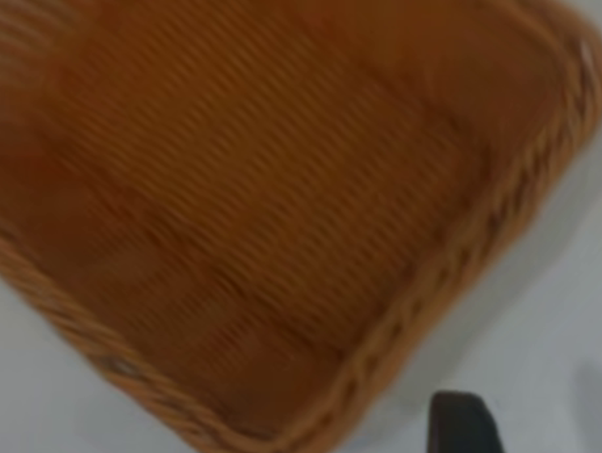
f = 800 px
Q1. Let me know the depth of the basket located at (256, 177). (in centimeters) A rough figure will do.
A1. Close to 38 centimeters.

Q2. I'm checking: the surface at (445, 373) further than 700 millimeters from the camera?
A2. no

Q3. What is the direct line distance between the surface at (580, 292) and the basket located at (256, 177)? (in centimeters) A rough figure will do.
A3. Straight line: 15 centimeters.

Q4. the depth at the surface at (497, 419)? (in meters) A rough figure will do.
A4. That's 0.33 meters.

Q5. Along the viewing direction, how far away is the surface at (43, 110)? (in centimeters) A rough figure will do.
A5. Around 42 centimeters.

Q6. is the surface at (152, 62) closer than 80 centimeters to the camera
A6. yes

